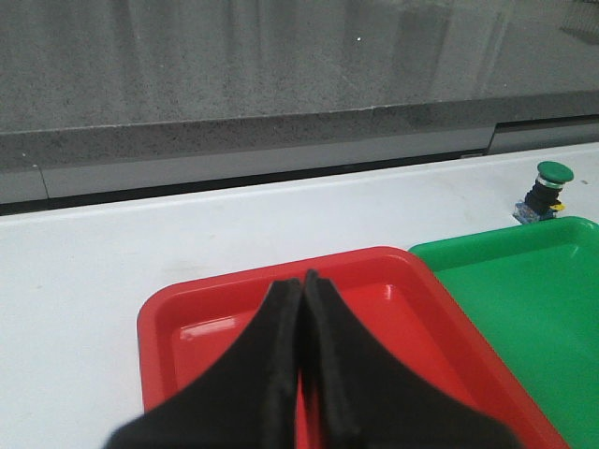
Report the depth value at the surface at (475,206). 22.9 inches
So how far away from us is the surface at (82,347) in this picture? 14.8 inches
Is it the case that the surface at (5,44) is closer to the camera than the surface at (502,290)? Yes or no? No
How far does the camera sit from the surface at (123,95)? 21.1 inches
